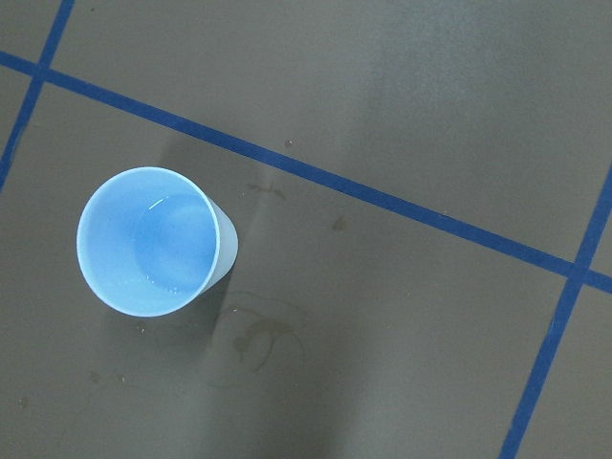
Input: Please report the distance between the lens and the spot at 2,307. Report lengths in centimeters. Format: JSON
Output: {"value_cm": 31.8}
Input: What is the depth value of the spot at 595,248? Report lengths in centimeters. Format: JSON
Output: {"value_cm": 28.2}
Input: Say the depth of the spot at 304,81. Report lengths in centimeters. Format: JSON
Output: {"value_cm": 30.4}
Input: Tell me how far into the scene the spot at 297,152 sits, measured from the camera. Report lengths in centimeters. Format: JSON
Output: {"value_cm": 30.2}
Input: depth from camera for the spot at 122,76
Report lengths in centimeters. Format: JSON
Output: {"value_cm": 31.6}
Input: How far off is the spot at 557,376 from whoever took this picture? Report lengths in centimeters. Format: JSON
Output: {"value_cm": 28.1}
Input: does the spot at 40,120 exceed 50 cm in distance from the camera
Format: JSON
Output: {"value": false}
